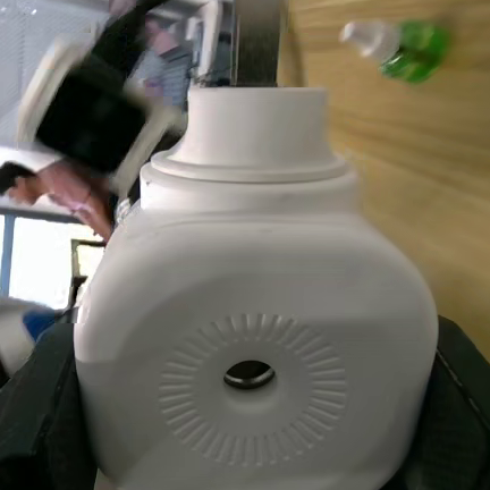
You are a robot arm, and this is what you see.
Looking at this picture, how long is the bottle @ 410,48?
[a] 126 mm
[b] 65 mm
b
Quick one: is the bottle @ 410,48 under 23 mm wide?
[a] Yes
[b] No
b
